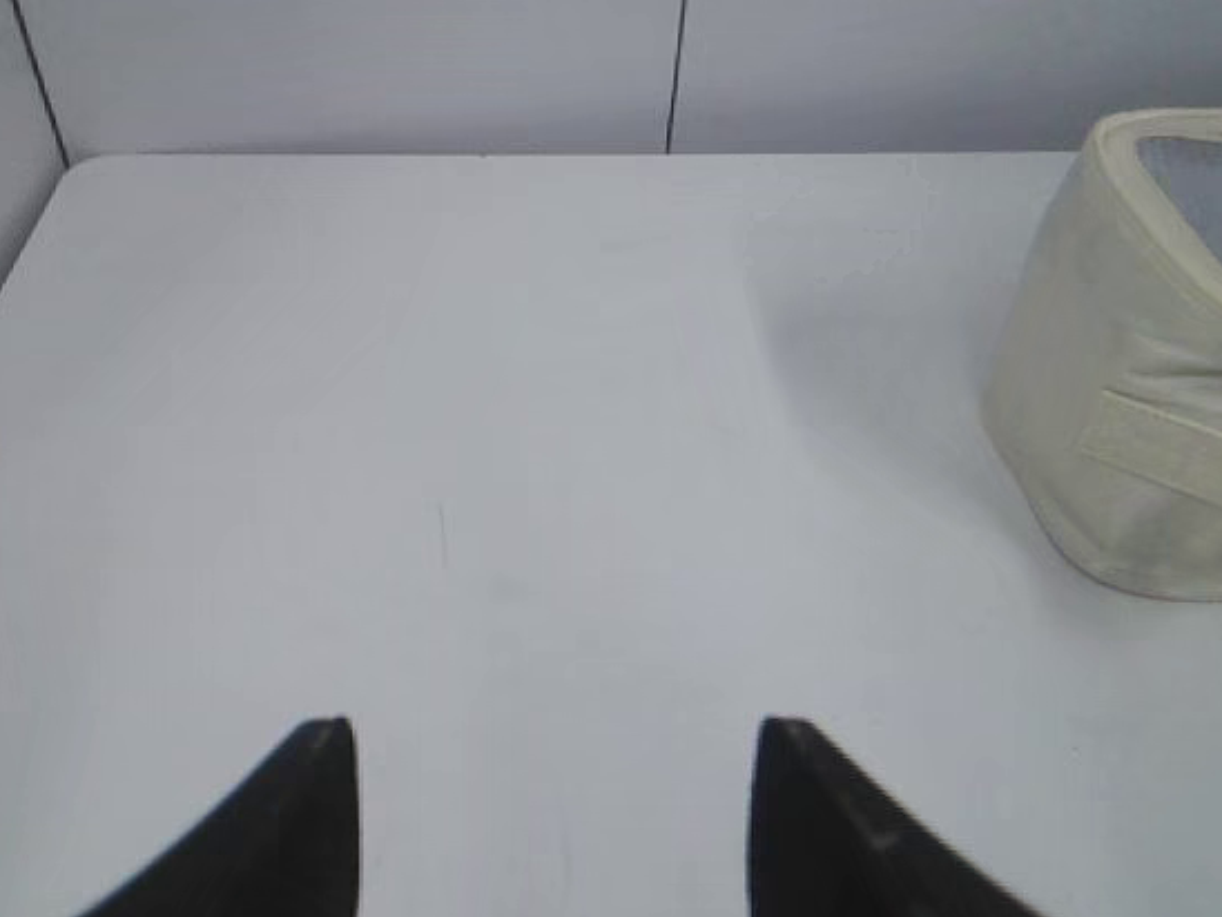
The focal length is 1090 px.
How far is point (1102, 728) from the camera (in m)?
0.400
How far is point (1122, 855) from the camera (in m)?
0.367
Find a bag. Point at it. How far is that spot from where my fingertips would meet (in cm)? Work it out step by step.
Where the fingertips would meet: pixel (553, 820), depth ≈ 12.0 cm
Bag: pixel (1129, 378), depth ≈ 39.6 cm
Ahead = object depth − fingertip depth = 39.6 − 12.0 = 27.6 cm
Right of the fingertips ≈ 21.2 cm
Down from the fingertips ≈ -7.8 cm
Total distance = √(ahead² + right² + down²) = √(27.6² + 21.2² + (-7.8)²) = 35.7 cm
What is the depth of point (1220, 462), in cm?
39.0
